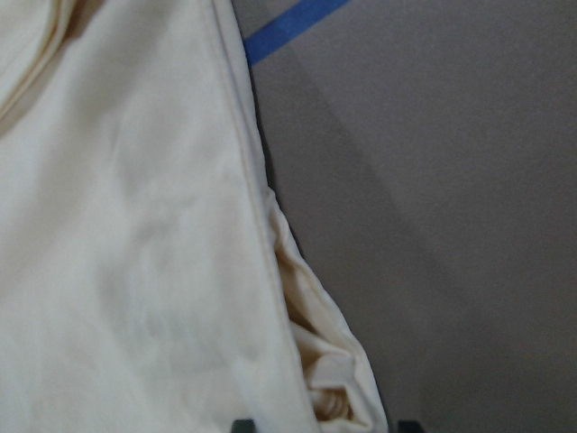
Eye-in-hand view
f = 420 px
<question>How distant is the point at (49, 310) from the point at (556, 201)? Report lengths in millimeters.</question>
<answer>212 mm</answer>
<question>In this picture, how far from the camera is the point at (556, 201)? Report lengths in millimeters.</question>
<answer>133 mm</answer>
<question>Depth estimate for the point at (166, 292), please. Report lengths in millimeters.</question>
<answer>170 mm</answer>
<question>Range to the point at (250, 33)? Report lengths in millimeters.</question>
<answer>157 mm</answer>
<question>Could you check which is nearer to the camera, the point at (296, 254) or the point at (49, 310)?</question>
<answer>The point at (296, 254)</answer>
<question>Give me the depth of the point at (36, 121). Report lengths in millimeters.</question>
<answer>187 mm</answer>
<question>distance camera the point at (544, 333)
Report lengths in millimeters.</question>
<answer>138 mm</answer>
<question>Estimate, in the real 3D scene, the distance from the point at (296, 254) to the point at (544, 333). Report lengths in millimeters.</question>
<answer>88 mm</answer>
